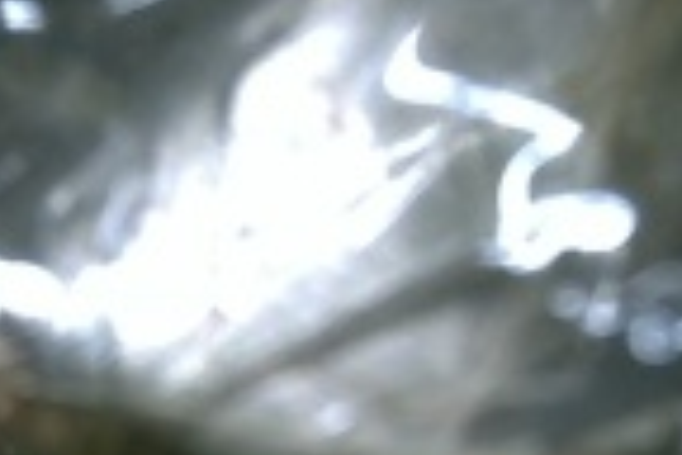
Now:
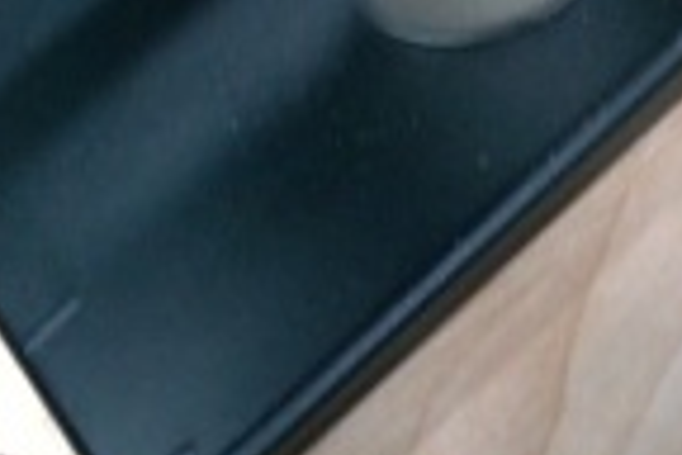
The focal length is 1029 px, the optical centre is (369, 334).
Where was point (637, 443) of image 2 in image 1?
out of view
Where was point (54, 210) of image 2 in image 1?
out of view
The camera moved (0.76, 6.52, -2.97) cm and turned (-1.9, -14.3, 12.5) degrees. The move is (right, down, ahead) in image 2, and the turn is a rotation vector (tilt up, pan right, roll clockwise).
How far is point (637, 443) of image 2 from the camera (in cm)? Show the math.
Same point in image 1: out of view, so can't triangulate
Depth ~ 17.2 cm
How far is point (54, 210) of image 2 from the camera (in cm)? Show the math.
Same point in image 1: out of view, so can't triangulate
Depth ~ 22.6 cm
